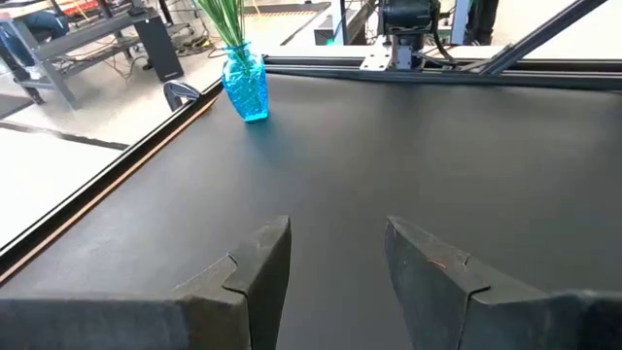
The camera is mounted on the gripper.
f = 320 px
Out of pixel (51, 96) and the blue vase located at (246, 87), which is closer in?
Answer:
the blue vase located at (246, 87)
What is the distance between the camera and pixel (250, 64) (mm)? A rough figure will do. Say it as you would aloud.
Answer:
four hundred ninety-eight millimetres
between pixel (583, 100) and pixel (592, 287) which is further from camera
Answer:
pixel (583, 100)
